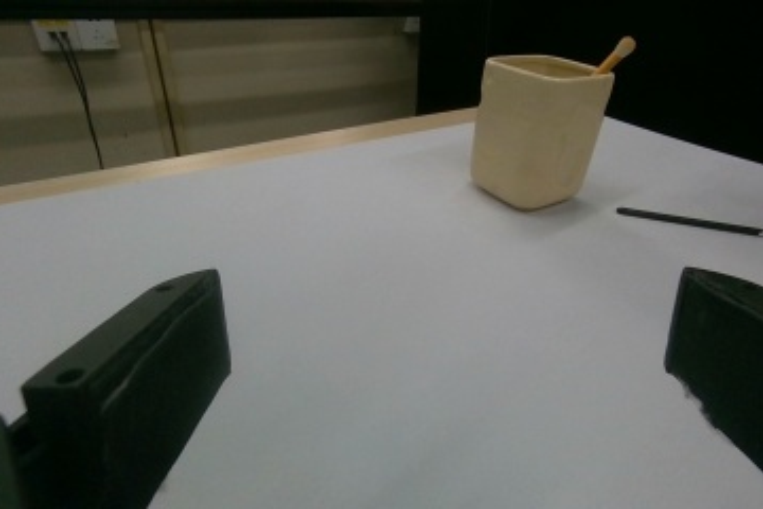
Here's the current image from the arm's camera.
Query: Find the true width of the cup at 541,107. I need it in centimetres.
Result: The cup at 541,107: about 9.5 cm.
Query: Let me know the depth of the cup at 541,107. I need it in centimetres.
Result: It's about 33.9 cm away.
